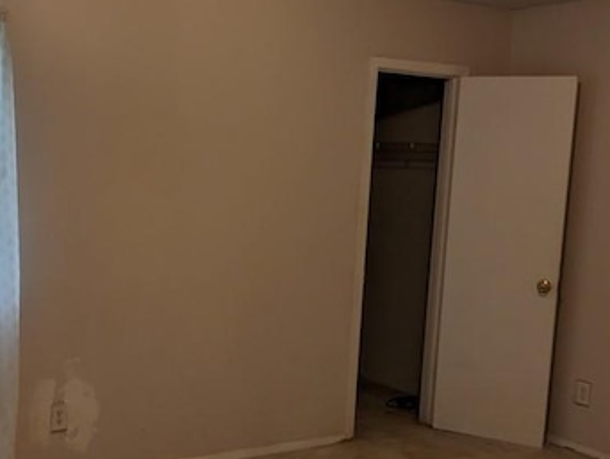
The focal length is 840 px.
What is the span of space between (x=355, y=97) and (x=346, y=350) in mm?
1277

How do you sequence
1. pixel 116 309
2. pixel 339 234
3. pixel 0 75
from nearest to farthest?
pixel 0 75 < pixel 116 309 < pixel 339 234

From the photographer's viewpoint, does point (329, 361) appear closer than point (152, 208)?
No

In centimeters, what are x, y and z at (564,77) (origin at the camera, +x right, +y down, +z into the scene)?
(128, -75, 438)

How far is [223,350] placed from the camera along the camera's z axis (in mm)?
3885

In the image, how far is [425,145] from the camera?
5204mm

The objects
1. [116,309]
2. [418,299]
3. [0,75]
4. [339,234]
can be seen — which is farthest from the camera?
[418,299]

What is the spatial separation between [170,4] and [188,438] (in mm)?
1940

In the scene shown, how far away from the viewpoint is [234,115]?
381 centimetres

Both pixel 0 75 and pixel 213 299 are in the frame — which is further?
pixel 213 299

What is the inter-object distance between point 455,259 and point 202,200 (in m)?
1.56

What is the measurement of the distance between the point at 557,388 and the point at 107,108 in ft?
9.07

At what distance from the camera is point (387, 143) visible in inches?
215

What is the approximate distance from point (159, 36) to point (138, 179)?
0.61 metres

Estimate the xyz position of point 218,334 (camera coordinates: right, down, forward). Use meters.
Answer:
(-0.40, 0.49, 3.86)

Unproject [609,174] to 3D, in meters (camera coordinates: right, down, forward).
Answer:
(1.49, -0.27, 4.36)

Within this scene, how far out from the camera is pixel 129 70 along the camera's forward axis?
347cm

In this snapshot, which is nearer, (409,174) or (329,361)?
(329,361)

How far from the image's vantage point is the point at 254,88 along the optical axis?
12.6 ft

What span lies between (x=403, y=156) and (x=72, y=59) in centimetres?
257

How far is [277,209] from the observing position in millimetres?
3996

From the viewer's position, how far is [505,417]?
4527mm

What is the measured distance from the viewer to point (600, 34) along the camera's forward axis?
440 centimetres
